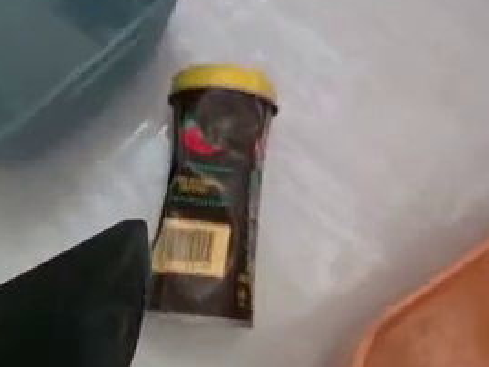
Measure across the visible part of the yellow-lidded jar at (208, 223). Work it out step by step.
True span ≈ 10.4 cm
Edges: (198, 316), (227, 64)
Span in the image = √((227 - 198)² + (316 - 64)²) = 254 px
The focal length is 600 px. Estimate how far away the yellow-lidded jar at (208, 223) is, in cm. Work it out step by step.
Distance = focal length · true span / span in the image = 600 · 10.4 / 254 = 24.6 cm
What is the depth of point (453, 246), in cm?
30.6
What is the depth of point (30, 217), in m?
0.27
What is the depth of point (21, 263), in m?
0.26
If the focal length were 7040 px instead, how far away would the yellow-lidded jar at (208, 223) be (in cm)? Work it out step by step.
Distance = focal length · true span / span in the image = 7040 · 10.4 / 254 = 288.3 cm
